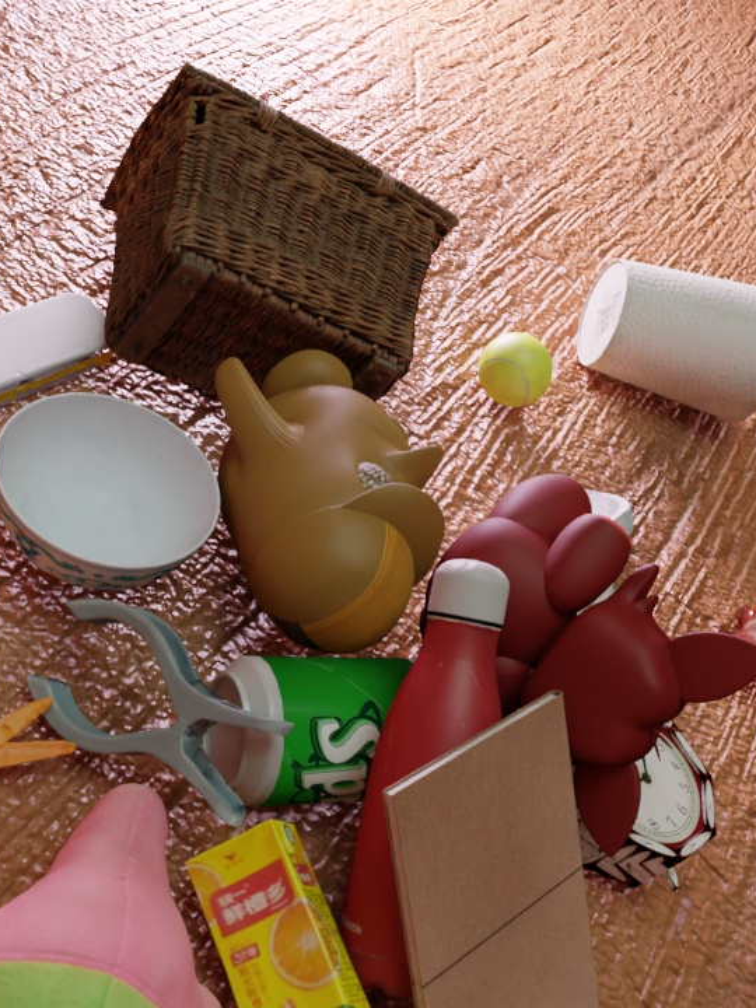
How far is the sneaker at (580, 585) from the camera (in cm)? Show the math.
Opposite edges: (618, 496), (540, 659)
True size across the line of sight ≈ 13.7 cm
Size in the image = √((618 - 540)² + (659 - 496)²) = 181 px
Focal length ≈ 1280 px
Distance = focal length · true size / size in the image = 1280 · 13.7 / 181 = 96.9 cm
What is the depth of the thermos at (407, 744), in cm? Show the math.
Opposite edges: (495, 566), (359, 979)
True size across the line of sight ≈ 24.3 cm
Size in the image = √((495 - 359)² + (979 - 566)²) = 435 px
Distance = focal length · true size / size in the image = 1280 · 24.3 / 435 = 71.5 cm
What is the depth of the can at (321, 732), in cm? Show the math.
Opposite edges: (205, 749), (410, 663)
True size across the line of sight ≈ 13.5 cm
Size in the image = √((410 - 205)² + (749 - 663)²) = 222 px
Distance = focal length · true size / size in the image = 1280 · 13.5 / 222 = 77.8 cm
